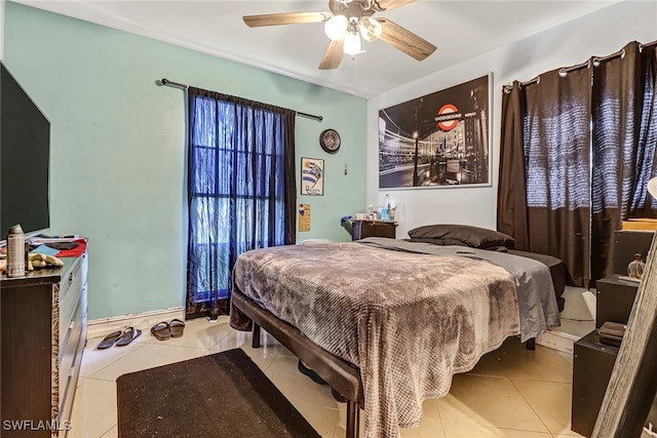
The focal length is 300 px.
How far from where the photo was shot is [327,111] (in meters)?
3.92

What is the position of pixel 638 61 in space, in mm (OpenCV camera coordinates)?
(2058, -1051, 2002)

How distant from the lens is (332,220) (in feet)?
13.0

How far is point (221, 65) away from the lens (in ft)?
10.3

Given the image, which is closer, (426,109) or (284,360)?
(284,360)

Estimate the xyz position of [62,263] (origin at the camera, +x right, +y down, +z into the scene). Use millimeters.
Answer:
(-1124, 186, 1271)

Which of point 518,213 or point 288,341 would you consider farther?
point 518,213

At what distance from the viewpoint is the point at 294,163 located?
11.6ft

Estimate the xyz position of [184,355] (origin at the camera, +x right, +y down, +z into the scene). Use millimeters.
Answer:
(-1068, 1011, 2229)

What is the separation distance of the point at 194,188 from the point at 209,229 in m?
0.42

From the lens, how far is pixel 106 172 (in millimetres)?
2580

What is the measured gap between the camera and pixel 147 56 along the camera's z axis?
2.74 m

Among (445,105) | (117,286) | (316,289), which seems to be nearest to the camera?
(316,289)

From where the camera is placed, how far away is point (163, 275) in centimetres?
287

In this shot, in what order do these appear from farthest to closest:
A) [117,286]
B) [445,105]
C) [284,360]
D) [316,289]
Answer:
[445,105] > [117,286] > [284,360] > [316,289]

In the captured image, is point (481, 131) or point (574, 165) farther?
point (481, 131)

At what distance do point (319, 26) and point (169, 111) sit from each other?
1.59 m

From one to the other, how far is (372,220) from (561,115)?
6.72 ft

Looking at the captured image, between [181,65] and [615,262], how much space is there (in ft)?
12.2

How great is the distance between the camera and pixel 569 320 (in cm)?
241

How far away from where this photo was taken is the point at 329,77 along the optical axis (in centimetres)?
364

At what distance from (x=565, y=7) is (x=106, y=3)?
3.51 m

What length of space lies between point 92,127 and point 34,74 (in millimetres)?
495
